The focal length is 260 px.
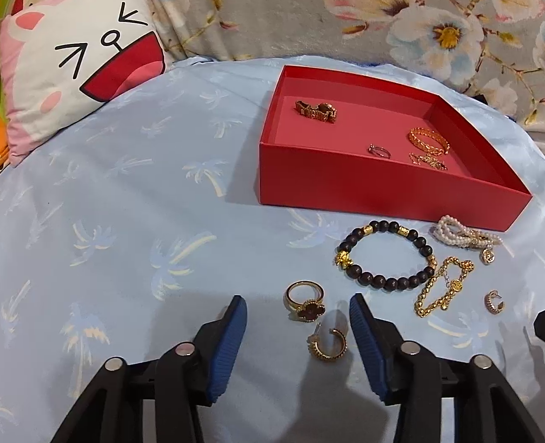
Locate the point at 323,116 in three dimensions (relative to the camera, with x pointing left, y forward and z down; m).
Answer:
(-0.058, 0.281, -0.125)

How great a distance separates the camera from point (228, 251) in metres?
0.154

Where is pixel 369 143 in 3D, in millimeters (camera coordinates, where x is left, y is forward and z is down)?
(-104, 257, -87)

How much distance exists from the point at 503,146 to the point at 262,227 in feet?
1.468

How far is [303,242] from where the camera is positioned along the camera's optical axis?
16.1 centimetres

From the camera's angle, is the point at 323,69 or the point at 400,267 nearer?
the point at 400,267

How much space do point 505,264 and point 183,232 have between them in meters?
0.258

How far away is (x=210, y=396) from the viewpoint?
0.204 ft

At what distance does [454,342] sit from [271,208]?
152 millimetres

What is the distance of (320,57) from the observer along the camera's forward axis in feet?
1.479

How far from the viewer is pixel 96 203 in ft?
0.594

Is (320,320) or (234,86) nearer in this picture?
(320,320)

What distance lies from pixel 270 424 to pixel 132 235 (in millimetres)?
144

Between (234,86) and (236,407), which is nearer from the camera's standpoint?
(236,407)

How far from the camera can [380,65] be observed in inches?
17.37

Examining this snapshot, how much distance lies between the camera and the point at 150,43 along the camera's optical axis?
14.11 inches

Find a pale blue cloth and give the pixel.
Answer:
(130,221)

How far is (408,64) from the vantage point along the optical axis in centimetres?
42.0
